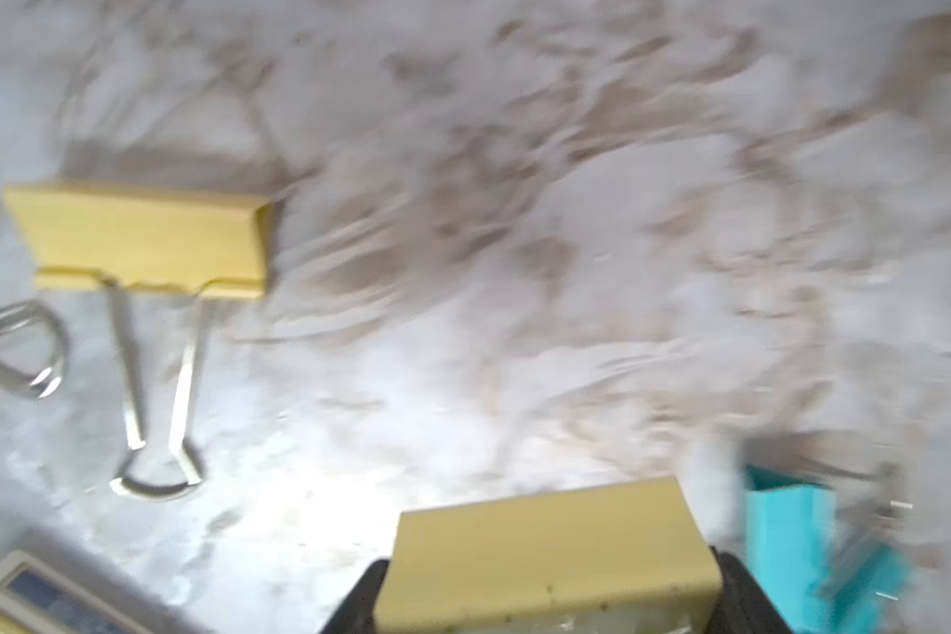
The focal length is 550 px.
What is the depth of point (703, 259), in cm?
17.8
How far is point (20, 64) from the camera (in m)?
0.131
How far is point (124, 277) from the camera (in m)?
0.134
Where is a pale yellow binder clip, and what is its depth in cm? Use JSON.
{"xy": [121, 240], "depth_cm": 13.1}
